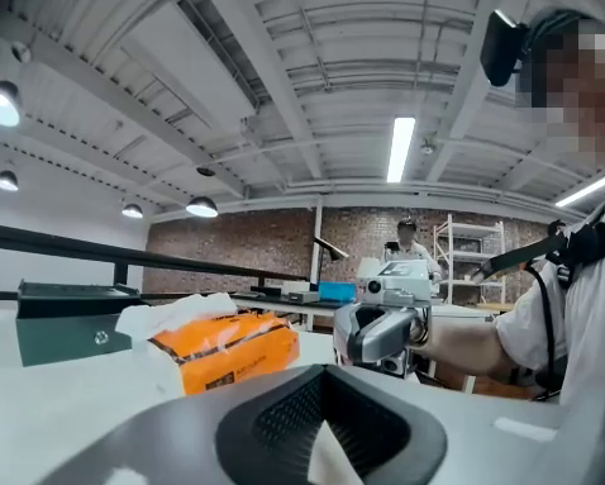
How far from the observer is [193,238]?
4680 millimetres

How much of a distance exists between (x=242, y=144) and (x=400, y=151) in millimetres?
2095

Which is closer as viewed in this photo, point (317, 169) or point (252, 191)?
point (317, 169)

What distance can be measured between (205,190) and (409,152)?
4.55 m

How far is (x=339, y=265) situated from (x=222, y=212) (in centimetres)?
304.1

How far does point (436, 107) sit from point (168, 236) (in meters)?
6.44

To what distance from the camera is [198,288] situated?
4.24m

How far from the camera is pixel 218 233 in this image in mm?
4404

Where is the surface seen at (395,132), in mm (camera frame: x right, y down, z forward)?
(871, -1108, 1645)

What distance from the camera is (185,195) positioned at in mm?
4882

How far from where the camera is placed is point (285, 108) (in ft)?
6.22

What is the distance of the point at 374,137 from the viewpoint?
2.20m

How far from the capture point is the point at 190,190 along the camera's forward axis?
15.476 ft

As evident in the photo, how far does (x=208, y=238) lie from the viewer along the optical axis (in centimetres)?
448.7

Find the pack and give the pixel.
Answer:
[228, 347]

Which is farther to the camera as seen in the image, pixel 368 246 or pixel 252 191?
pixel 252 191

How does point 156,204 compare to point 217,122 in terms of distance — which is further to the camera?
point 156,204

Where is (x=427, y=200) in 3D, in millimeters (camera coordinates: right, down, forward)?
(2237, -828, 3065)
